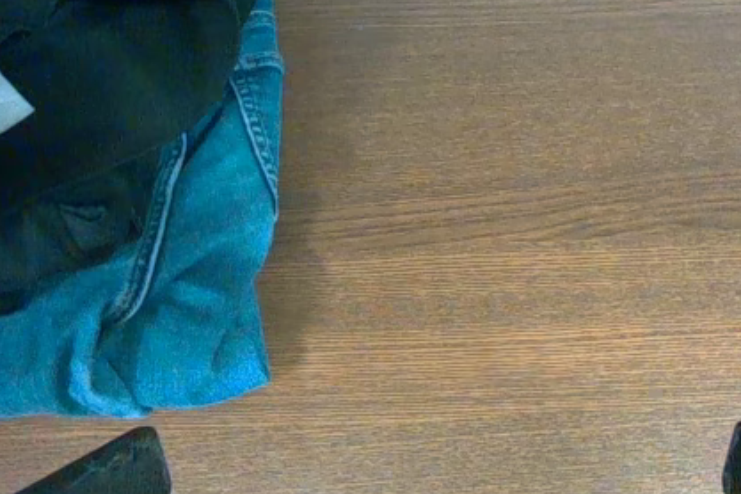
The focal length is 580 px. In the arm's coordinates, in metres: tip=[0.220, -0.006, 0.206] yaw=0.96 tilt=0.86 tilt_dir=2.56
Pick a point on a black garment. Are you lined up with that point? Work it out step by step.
Black garment: pixel (61, 38)
Where the gripper would land if lowered vertically: (460, 485)
Error right in the image: about -0.161 m
Error up in the image: about 0.163 m
Image right, in the arm's axes = (cos(yaw), sin(yaw)) = (cos(0.96), sin(0.96)) = (0.574, 0.819)
Image up, in the arm's axes = (-sin(yaw), cos(yaw)) = (-0.819, 0.574)
Move = error right * image right + error up * image up = -0.161 * (0.574, 0.819) + 0.163 * (-0.819, 0.574) = (-0.226, -0.038) m
New position = tip + move = (0.220, -0.006) + (-0.226, -0.038) = (-0.006, -0.044) m
Distance to move = sqrt((-0.226)^2 + (-0.038)^2) = 0.229 m
Lined up (within 0.02 m)? 0.229 >= 0.02, so no
